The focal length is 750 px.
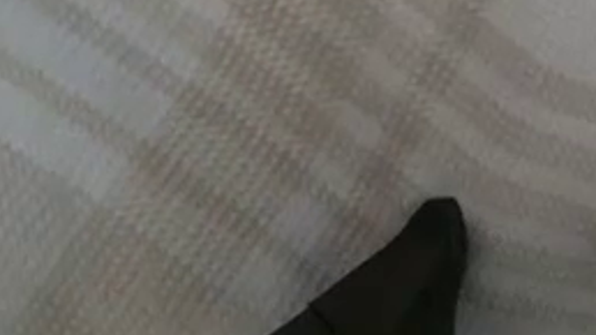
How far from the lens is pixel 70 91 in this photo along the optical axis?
0.365ft

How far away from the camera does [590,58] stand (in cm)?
10.0

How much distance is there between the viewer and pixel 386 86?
105 mm

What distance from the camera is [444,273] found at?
3.46 inches

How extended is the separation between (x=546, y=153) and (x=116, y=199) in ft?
0.199

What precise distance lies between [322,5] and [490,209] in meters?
0.037

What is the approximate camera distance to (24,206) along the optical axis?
4.50 inches

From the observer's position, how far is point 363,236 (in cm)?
10.8

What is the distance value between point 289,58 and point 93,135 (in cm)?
2.9

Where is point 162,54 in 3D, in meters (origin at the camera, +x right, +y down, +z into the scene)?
(-0.018, -0.016, 0.109)

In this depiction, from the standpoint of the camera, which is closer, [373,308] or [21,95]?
[373,308]

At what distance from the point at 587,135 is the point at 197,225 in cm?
5.7

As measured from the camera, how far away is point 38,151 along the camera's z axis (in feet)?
0.371

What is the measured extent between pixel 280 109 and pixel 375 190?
0.017 m

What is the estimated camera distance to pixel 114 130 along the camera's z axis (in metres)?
0.111

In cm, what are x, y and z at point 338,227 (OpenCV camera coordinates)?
(0.6, 0.8, 10.8)

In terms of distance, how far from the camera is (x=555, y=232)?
0.104 metres

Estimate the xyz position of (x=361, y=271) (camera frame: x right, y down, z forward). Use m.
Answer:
(0.007, 0.011, 0.084)

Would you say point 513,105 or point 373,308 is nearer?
point 373,308

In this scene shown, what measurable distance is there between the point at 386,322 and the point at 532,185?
1.66 inches

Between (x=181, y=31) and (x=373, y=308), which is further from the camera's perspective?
(x=181, y=31)
